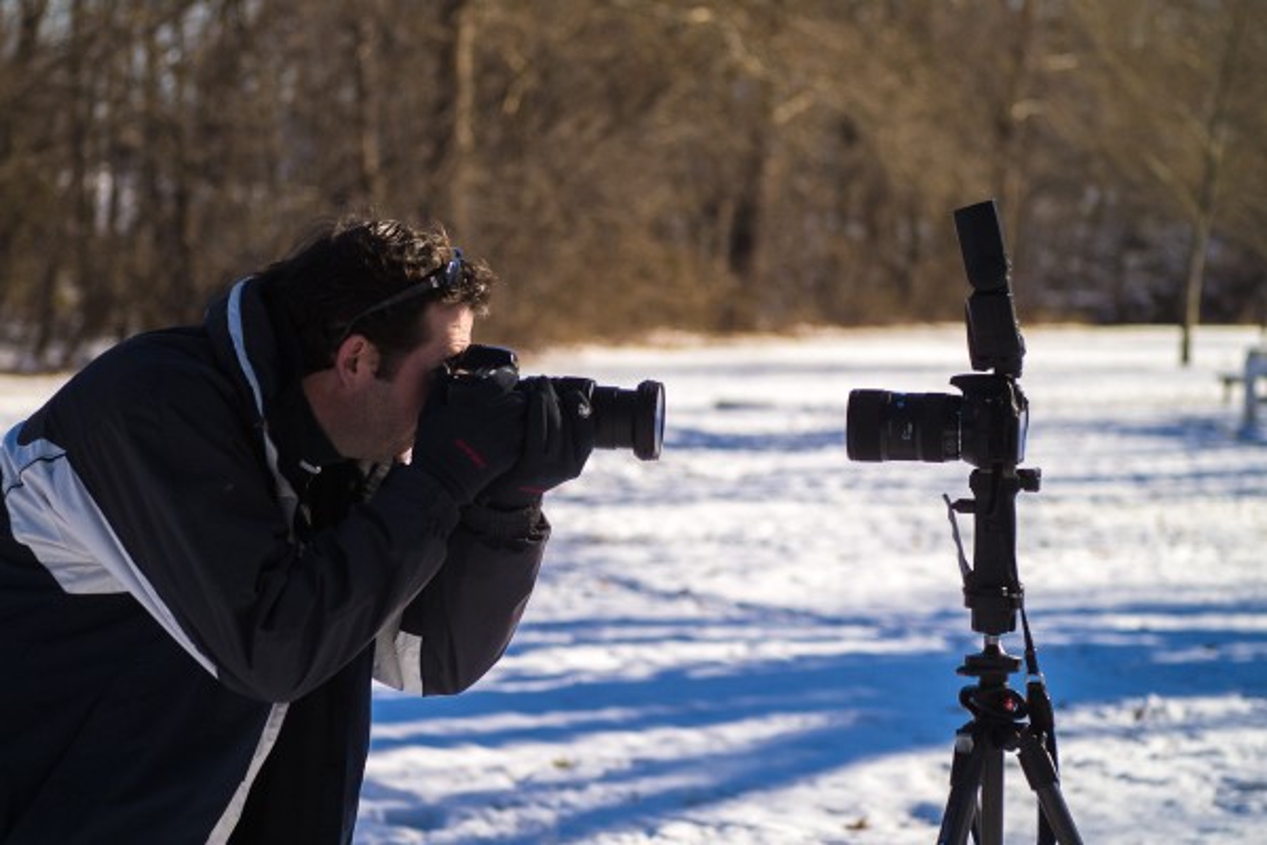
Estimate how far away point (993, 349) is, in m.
4.523
